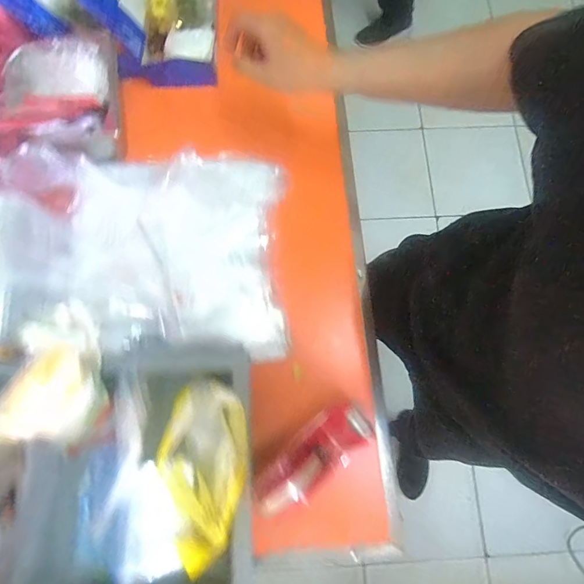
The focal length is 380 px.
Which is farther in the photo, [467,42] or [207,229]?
[207,229]

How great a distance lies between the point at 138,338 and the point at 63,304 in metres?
0.154

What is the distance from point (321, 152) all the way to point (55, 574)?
2.506 ft

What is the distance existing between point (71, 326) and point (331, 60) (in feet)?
1.314

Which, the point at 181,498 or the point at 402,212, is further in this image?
the point at 402,212

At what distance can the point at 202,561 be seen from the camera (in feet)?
1.279

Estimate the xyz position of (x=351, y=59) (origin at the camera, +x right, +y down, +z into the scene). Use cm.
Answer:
(6.8, -26.5, 43.6)

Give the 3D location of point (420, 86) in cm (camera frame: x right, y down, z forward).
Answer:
(13.8, -22.1, 41.3)

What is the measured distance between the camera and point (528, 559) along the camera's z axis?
3.698 feet

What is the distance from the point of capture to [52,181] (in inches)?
19.51

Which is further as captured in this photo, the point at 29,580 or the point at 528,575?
the point at 528,575

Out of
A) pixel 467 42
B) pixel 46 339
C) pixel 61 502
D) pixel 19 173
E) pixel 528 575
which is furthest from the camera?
pixel 528 575

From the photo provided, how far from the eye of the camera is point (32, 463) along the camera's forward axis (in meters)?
0.431

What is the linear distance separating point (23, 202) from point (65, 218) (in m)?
0.054

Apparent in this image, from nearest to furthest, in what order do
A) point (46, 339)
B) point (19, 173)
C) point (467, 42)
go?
point (46, 339)
point (467, 42)
point (19, 173)

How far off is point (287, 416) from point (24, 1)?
639 millimetres

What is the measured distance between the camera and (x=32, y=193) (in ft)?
1.591

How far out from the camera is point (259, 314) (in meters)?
0.530

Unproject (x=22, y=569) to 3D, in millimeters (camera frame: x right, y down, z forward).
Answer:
(-262, 271, 374)

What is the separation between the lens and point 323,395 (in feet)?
1.673

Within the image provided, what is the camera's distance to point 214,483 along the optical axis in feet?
1.407

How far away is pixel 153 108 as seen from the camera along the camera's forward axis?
2.280ft

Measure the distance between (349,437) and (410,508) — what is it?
981 millimetres
